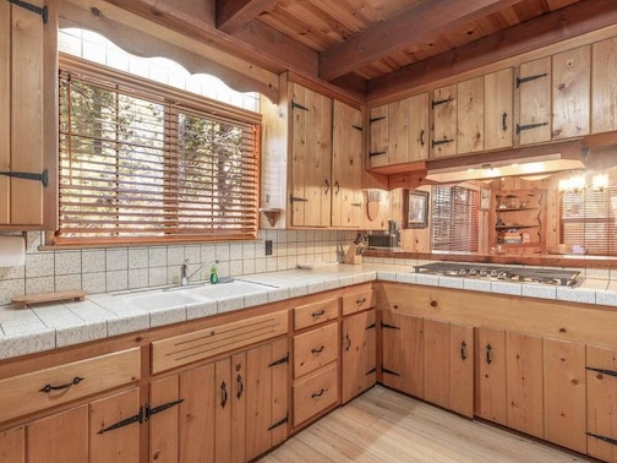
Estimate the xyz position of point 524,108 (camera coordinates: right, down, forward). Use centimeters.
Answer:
(141, -80, 233)

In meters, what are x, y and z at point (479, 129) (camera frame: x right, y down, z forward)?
(1.21, -0.72, 2.51)

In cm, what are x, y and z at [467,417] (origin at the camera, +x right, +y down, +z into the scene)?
(103, 121, 228)

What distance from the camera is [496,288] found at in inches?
83.7

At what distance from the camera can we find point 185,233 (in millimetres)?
2108

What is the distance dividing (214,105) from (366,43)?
110 cm

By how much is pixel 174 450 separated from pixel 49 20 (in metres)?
1.82

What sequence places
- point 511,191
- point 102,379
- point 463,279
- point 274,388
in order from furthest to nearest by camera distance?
point 511,191 > point 463,279 > point 274,388 > point 102,379

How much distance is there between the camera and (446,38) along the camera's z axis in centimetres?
245

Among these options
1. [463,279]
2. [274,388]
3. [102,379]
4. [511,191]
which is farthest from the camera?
[511,191]

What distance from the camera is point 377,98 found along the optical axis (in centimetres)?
302

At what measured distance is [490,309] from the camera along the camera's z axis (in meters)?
2.18

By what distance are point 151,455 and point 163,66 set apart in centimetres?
200

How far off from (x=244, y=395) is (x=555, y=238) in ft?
18.5

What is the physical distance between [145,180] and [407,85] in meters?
2.12

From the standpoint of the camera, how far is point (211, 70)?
6.72ft

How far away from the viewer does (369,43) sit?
234 centimetres

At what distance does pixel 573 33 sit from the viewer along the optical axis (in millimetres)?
2129

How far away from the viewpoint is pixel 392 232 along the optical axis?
11.0 ft

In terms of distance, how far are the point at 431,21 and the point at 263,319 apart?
192 centimetres

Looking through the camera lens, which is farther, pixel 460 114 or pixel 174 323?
pixel 460 114
